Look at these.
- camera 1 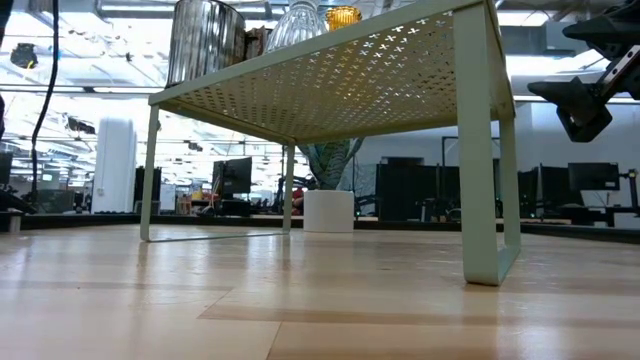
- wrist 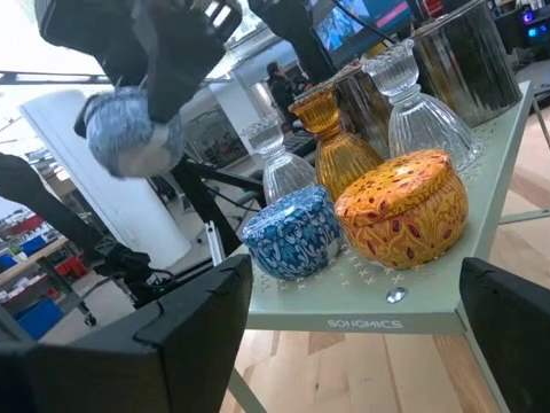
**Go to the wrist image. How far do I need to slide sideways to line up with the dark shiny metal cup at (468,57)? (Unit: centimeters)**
It's 11.7 cm to the right.

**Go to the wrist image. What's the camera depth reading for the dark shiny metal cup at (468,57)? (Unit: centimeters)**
32.2 cm or so.

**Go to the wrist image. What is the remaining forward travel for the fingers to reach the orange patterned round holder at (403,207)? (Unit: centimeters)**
Approx. 7.5 cm.

